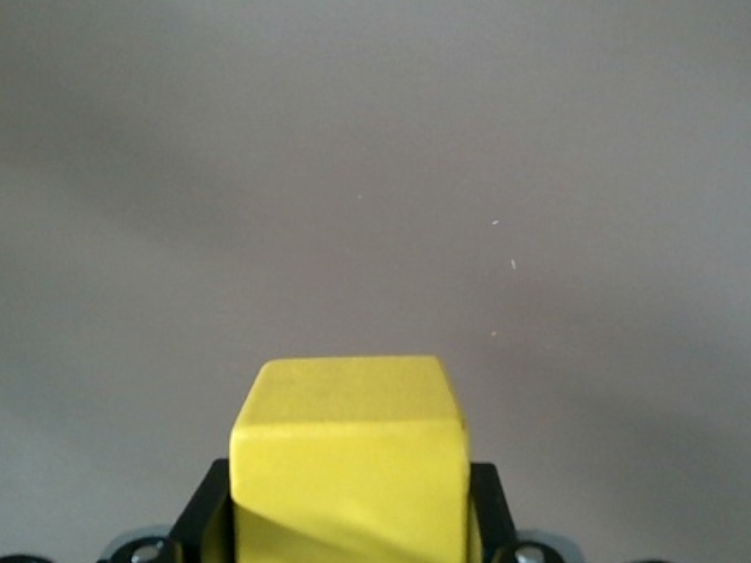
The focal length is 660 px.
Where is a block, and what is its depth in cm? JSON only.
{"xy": [349, 502], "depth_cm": 14.1}
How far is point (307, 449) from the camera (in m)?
0.139
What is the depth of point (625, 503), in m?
0.458
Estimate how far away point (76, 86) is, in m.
0.452
